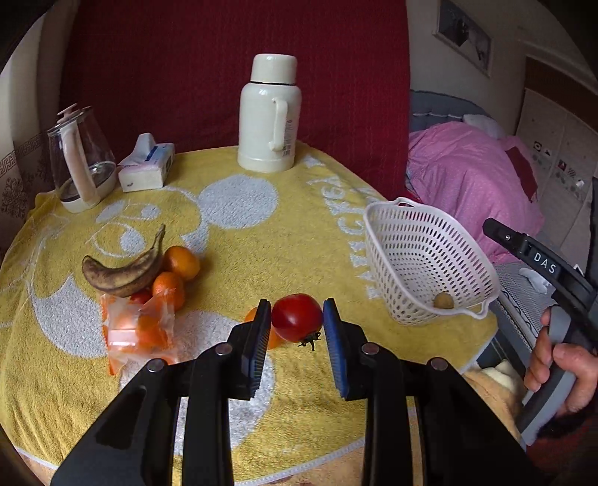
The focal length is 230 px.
Q: Can you measure the point at 307,177 to the point at 116,275? Answer in inches. Roughly is fine. Spell it out.
A: fifteen inches
Q: What is the depth value of the point at 307,177? Answer in inches. Roughly is fine. Spell it out.
A: eighteen inches
Q: camera to the point at 302,206 distance pls
Answer in inches. Roughly is fine. Spell it out.
A: fourteen inches
